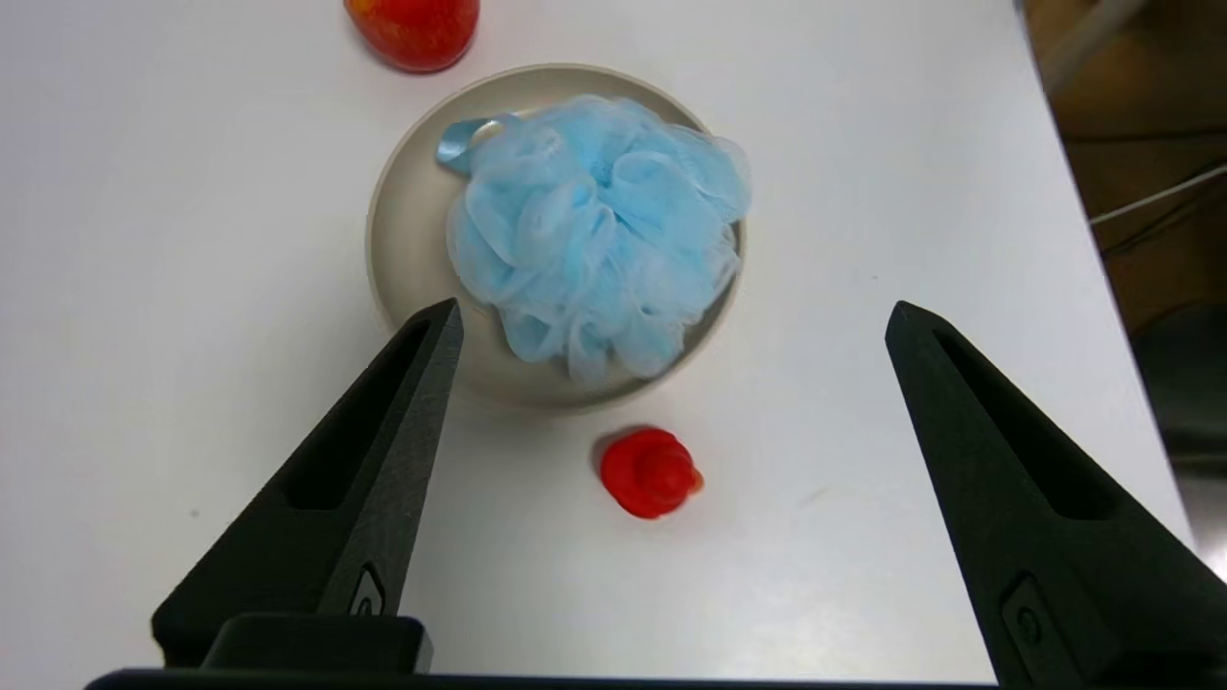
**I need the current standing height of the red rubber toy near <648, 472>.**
It's 4.1 centimeters tall.

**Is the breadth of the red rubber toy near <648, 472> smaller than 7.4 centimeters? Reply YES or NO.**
YES

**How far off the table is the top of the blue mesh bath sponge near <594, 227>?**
Its top is 10.9 centimeters up.

